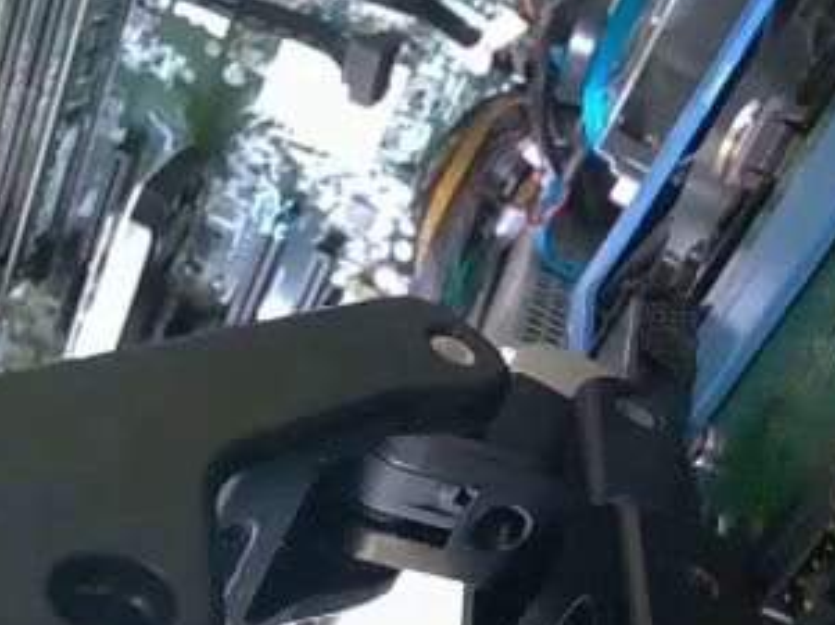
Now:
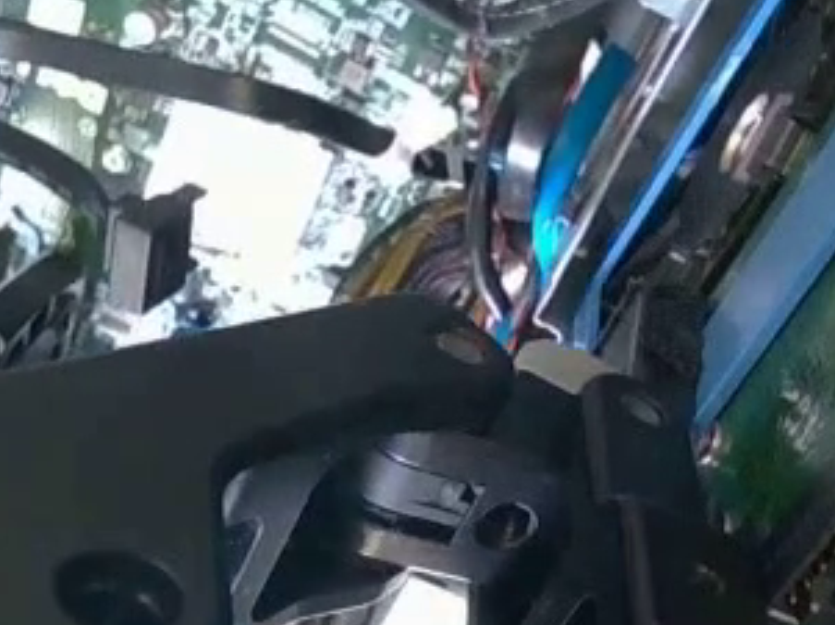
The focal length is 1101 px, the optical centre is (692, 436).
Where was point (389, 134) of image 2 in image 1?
[477, 32]
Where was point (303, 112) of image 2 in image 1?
[428, 8]
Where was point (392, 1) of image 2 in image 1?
out of view
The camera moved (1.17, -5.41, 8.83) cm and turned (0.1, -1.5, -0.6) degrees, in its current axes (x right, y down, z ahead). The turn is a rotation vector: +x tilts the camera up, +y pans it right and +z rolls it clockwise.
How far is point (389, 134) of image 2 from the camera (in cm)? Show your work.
Match in image 1: (477, 32)
Lens distortion: small
Corrected for the turn = (477, 32) rotated by (-0.1, 1.5, 0.6) degrees = (511, 34)
Disparity in x = 511 - 389 = 122 px
Pixels from centre = 511 - 692 = -181 px
Depth = (focal length * move right - pixels from centre * move ahead) / disparity = (1101 * 1.17 - (-181) * 8.83) / 122 = (1288.17 - (-1598.23)) / 122 = 2886.4 / 122 = 23.7 cm
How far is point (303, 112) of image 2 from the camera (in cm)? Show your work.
Match in image 1: (428, 8)
Lens distortion: small
Corrected for the turn = (428, 8) rotated by (-0.1, 1.5, 0.6) degrees = (463, 10)
Disparity in x = 463 - 303 = 160 px
Pixels from centre = 463 - 692 = -229 px
Depth = (focal length * move right - pixels from centre * move ahead) / disparity = (1101 * 1.17 - (-229) * 8.83) / 160 = (1288.17 - (-2022.07)) / 160 = 3310.24 / 160 = 20.7 cm
